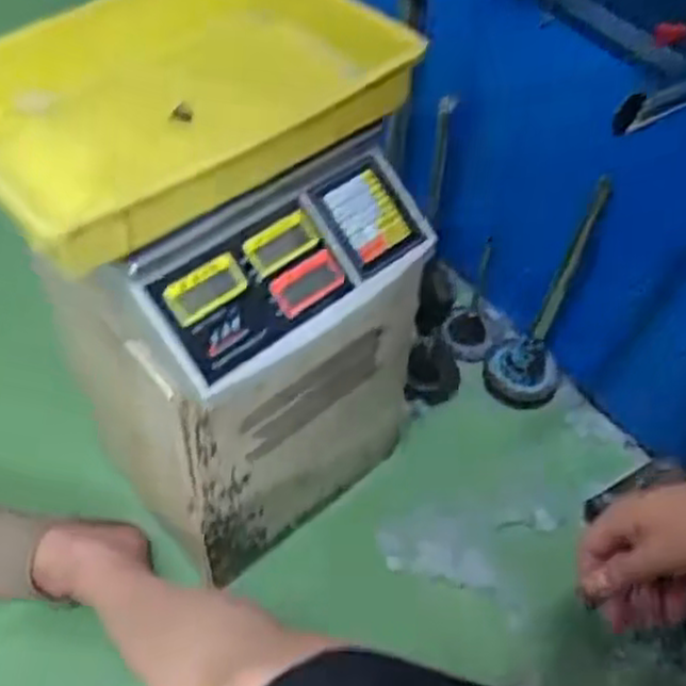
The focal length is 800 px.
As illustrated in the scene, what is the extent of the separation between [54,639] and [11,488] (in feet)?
0.61

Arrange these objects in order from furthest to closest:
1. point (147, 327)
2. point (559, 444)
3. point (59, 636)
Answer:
point (559, 444), point (59, 636), point (147, 327)

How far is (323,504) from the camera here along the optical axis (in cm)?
98.7

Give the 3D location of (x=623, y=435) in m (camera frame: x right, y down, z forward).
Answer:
(0.383, 0.125, 1.100)

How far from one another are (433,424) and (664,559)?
0.60 metres

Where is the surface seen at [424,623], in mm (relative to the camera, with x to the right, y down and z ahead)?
(100, 346, 993)

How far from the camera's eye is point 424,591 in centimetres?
99.7

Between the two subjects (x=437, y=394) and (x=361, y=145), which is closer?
(x=361, y=145)

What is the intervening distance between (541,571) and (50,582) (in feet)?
1.82

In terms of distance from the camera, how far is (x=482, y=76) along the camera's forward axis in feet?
3.30

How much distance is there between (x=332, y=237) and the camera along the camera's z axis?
67.3cm

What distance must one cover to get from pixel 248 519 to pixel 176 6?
524mm

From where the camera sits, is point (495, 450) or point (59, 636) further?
point (495, 450)

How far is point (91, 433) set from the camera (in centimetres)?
95.9

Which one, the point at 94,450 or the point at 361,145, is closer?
the point at 361,145

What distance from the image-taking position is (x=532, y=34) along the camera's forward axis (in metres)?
0.95

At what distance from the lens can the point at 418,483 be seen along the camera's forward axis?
3.535 ft

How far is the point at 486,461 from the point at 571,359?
0.595ft

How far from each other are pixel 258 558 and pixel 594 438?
1.590 feet

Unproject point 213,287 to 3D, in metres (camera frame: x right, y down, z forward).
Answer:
(-0.102, -0.044, 0.624)

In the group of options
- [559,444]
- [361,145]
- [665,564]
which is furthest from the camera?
[559,444]

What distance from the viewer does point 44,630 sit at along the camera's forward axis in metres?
0.90

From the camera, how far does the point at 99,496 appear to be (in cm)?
97.1
